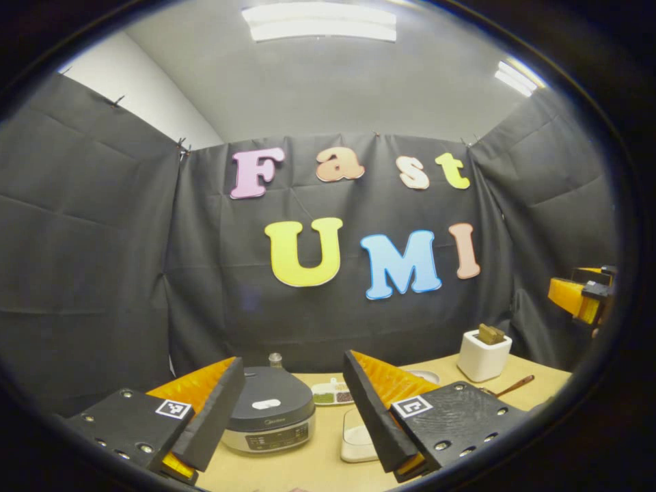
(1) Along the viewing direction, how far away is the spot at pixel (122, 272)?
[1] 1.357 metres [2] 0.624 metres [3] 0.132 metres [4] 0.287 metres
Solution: [2]
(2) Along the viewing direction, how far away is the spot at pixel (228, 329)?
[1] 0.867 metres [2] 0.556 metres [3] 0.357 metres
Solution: [1]
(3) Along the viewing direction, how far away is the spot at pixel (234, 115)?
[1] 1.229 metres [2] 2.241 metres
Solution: [2]
